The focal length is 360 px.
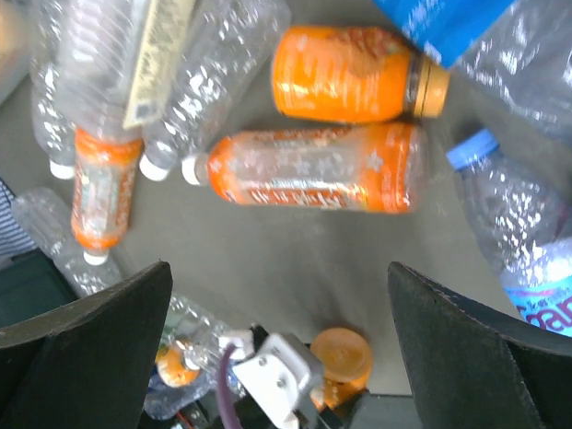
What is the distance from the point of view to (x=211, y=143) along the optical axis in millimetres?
354

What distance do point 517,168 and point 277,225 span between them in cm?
21.9

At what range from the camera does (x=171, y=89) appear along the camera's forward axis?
30.8 centimetres

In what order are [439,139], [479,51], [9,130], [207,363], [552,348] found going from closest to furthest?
[552,348]
[479,51]
[439,139]
[207,363]
[9,130]

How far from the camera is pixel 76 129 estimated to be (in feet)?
1.21

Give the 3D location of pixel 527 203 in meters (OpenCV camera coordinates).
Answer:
(0.156, -0.007, 0.231)

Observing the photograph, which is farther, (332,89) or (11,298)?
(11,298)

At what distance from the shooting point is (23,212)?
50.0 cm

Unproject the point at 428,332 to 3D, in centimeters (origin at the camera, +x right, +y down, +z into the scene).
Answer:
(4.3, 3.5, 10.6)

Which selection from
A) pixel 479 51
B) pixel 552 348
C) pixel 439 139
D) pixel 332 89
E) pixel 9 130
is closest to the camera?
pixel 552 348

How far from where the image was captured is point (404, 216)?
0.31 meters

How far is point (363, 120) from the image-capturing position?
0.836 ft

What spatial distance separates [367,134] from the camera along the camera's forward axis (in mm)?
254

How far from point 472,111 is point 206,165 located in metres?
0.21

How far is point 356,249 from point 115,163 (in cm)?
26.4

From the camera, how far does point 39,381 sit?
2.70 inches

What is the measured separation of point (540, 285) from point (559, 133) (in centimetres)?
9.4

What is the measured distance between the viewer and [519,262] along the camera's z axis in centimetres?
23.4

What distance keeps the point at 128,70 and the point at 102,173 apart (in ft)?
0.44

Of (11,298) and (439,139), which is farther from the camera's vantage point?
(11,298)

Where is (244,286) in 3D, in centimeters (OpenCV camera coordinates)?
(-5.0, 8.8, 43.9)

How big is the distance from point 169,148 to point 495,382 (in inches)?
12.53

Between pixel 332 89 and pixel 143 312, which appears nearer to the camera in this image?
pixel 143 312
